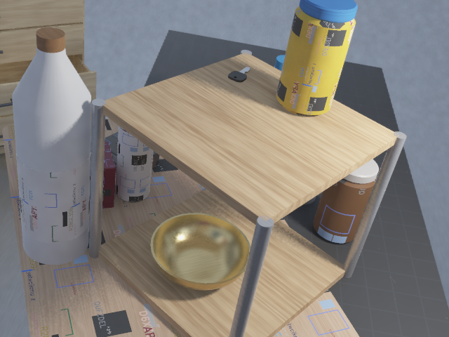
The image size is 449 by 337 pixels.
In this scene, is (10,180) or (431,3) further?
(431,3)

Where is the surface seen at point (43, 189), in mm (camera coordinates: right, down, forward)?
(-217, 26, 709)

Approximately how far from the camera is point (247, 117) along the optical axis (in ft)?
2.270

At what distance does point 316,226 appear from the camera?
910 millimetres

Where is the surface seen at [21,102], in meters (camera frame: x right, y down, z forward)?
(-0.225, -0.073, 0.653)

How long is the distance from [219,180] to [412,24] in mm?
4044

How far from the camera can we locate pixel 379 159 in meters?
1.115

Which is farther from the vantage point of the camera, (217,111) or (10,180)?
(10,180)

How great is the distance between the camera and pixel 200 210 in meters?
0.900

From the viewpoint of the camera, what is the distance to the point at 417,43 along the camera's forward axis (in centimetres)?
395.7

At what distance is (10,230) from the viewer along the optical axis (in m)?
2.021

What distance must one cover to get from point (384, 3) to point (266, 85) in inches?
161.85

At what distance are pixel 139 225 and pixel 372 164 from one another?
347 mm

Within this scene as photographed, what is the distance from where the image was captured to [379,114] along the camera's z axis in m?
1.257

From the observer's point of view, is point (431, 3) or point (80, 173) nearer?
point (80, 173)

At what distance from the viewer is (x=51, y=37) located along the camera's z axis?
63.0 centimetres

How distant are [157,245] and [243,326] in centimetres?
21.4
